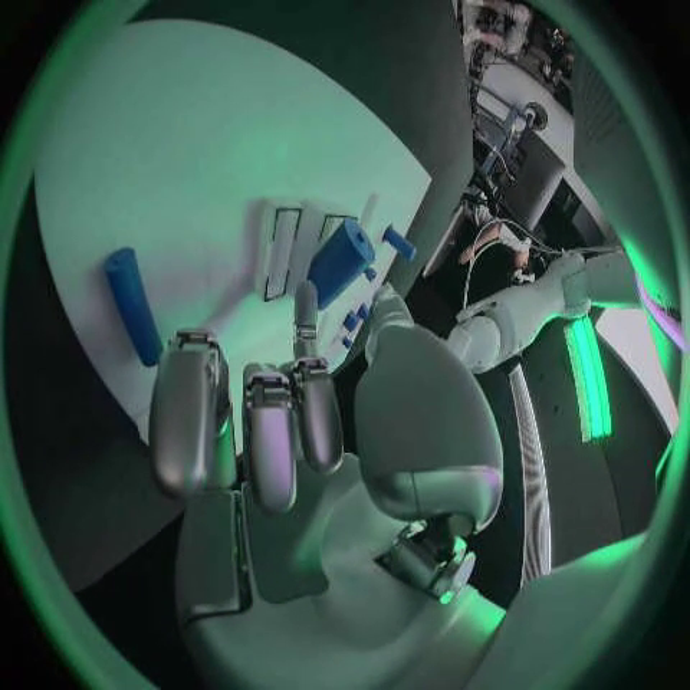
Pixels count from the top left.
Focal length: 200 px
Prompt: how far apart the block at column 341, row 259 and the spot at pixel column 186, row 316
[metres]
Response: 0.101 meters

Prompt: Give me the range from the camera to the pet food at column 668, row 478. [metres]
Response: I can't find the pet food in this picture.

